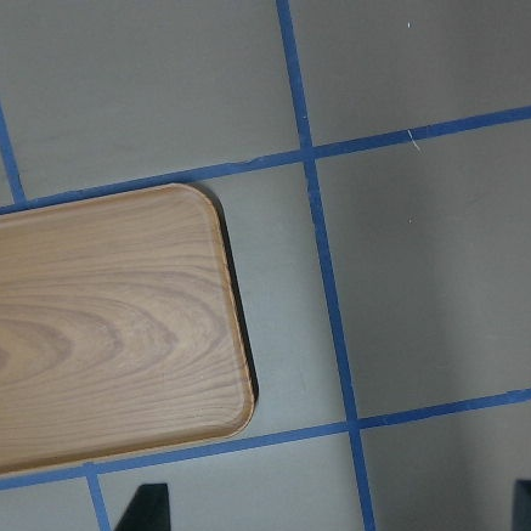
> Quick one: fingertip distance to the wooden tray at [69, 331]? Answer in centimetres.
38.7 cm.
